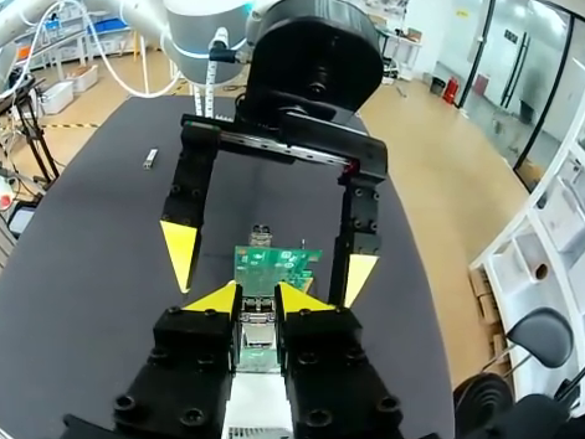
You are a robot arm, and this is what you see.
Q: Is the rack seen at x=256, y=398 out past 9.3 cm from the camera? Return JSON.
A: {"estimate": true}
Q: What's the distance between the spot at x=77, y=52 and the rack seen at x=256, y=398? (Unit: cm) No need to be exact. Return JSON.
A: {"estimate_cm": 508}
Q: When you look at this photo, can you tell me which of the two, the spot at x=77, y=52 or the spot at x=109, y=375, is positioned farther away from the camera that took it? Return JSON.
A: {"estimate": "spot at x=77, y=52"}
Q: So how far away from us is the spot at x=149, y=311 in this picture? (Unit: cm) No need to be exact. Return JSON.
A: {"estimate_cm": 27}
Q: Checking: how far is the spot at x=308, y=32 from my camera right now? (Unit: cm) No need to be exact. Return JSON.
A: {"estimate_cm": 9}
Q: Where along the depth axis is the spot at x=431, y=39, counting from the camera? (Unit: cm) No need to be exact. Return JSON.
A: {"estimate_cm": 335}
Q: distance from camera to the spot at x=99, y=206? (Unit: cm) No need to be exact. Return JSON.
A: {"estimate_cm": 35}
